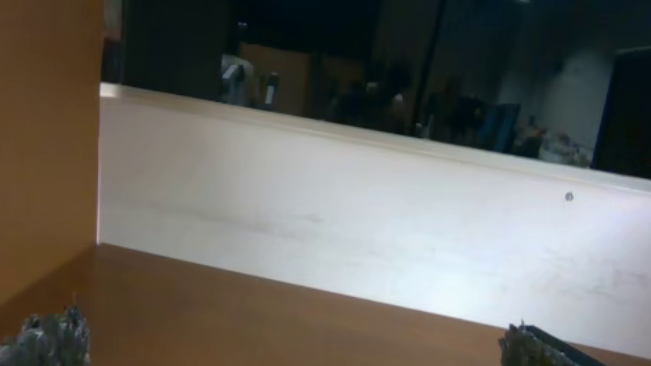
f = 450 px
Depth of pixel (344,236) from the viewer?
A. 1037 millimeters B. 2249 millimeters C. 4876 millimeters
A
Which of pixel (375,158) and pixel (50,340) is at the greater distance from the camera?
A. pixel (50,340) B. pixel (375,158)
B
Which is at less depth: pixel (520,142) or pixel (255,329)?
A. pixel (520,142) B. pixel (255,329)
B
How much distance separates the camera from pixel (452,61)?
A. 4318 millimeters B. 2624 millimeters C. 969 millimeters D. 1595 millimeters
C
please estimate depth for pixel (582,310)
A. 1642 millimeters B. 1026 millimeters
B
